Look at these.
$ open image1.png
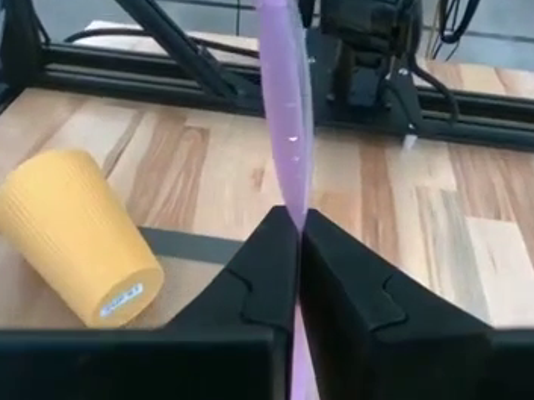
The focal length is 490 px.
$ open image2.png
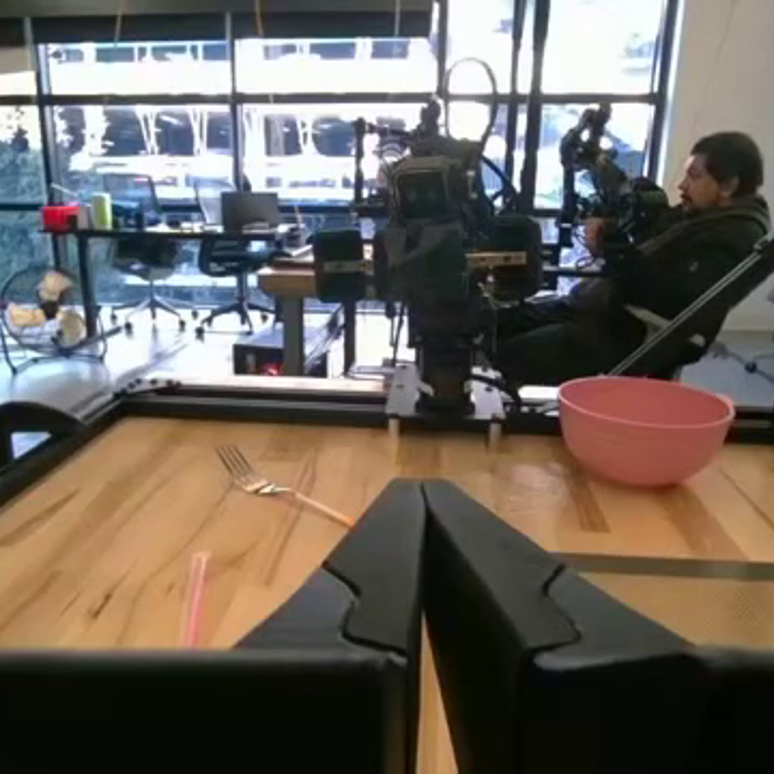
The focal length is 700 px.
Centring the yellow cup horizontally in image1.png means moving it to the right.
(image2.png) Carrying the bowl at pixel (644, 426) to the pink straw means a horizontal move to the left in the frame.
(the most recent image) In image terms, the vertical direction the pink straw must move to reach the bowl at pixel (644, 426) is up.
